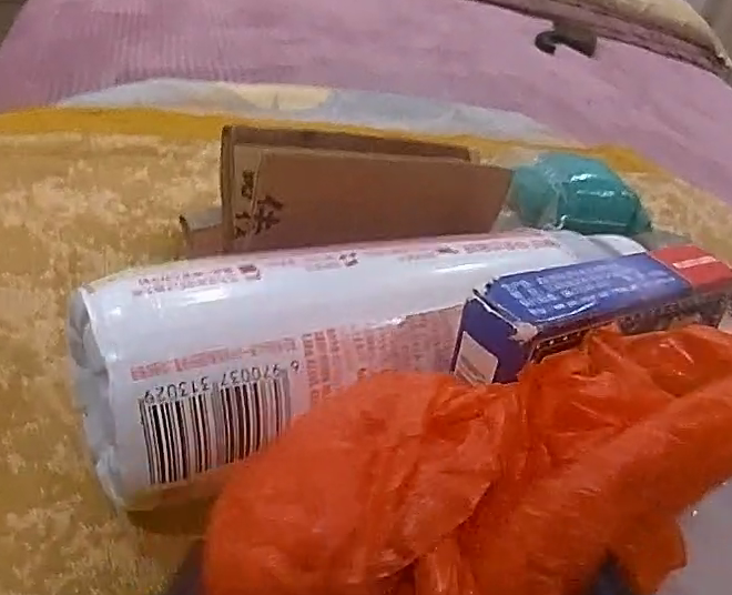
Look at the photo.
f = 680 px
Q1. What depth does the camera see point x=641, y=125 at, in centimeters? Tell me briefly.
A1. I'd say 107.2 cm.

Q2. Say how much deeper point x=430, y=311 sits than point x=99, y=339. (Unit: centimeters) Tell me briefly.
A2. I'd say 3.4 cm.

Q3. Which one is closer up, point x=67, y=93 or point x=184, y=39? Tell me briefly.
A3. That's point x=67, y=93.

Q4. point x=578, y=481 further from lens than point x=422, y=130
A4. No

